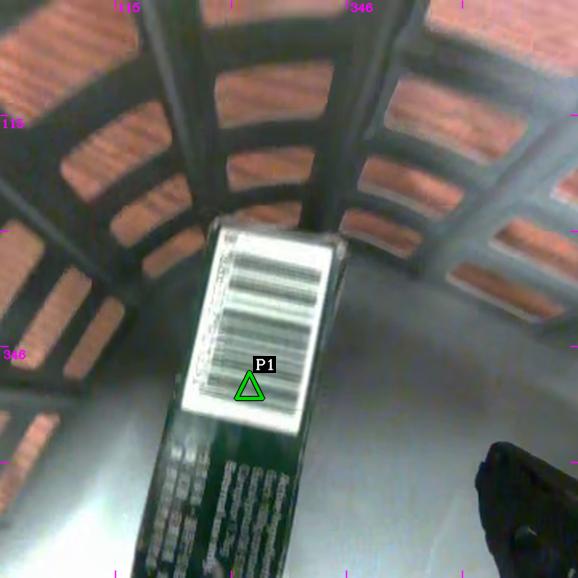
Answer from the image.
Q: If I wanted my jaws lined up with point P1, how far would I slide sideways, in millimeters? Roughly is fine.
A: 4mm to the right
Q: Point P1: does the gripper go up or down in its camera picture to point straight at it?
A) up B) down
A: A
